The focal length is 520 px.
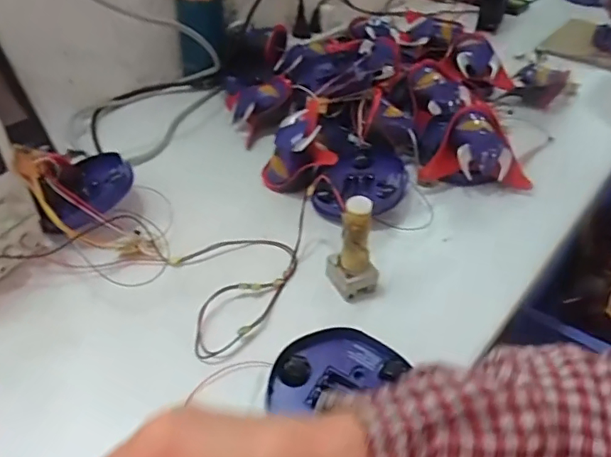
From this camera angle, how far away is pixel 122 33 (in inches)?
27.27

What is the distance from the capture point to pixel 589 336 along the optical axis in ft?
2.044

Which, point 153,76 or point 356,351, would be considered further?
point 153,76

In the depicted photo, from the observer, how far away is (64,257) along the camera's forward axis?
500mm

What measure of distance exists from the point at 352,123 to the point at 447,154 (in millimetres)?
139

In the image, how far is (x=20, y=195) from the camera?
0.465 meters

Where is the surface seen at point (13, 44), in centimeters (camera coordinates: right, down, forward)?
(-33.4, -21.1, 59.6)

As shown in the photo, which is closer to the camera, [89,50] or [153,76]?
[89,50]

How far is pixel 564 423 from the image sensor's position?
270 millimetres

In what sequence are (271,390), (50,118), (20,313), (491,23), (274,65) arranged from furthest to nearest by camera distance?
(491,23), (274,65), (50,118), (20,313), (271,390)

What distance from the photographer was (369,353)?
406 millimetres

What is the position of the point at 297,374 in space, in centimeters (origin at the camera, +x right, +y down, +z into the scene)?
(-0.6, 10.9, 38.9)

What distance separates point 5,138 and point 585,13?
4.199 feet

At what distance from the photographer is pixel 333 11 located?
2.957 ft

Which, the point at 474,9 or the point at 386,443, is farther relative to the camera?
the point at 474,9

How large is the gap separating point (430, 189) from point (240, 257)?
0.236 m

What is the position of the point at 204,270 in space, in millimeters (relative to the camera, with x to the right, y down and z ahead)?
(-98, 41, 509)

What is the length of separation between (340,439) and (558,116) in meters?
0.655

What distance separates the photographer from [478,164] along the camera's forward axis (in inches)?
23.22

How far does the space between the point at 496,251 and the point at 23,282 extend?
0.489 meters

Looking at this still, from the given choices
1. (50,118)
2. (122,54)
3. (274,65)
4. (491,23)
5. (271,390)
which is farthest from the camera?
(491,23)

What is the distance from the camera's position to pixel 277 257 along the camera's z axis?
518 mm

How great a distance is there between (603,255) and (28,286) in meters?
0.731
